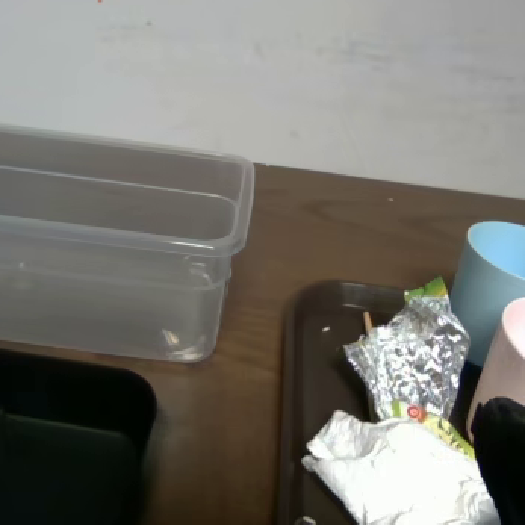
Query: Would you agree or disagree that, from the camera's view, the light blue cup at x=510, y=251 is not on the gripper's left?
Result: agree
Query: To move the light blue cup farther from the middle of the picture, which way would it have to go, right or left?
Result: right
